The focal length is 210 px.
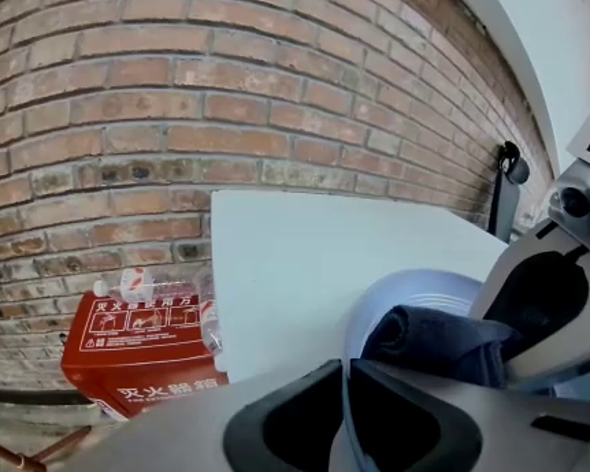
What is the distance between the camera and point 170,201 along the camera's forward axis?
1.335 feet

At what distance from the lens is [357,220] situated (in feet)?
1.272

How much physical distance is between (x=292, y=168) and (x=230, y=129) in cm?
15.1

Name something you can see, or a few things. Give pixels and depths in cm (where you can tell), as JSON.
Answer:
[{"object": "plate", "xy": [419, 290], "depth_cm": 16.9}, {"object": "cloth", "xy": [441, 337], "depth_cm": 8.2}, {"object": "brick wall", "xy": [111, 116]}]

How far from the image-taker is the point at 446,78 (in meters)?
0.448

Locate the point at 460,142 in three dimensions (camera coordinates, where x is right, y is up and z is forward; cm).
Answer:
(58.4, 36.9, 58.3)

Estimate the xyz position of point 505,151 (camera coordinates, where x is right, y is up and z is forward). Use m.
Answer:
(0.986, 0.464, 0.658)

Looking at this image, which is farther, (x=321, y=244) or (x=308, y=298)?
(x=321, y=244)

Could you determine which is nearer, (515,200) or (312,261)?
(312,261)

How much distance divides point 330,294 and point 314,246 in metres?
0.093

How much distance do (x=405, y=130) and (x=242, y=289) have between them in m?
0.585

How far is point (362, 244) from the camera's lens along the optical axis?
297 millimetres

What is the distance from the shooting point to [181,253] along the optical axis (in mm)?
460

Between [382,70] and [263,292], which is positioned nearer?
[263,292]

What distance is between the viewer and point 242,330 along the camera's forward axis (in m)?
0.145

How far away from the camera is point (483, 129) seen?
58.8 centimetres

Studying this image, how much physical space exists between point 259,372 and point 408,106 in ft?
2.140

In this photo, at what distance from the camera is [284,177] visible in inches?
18.25
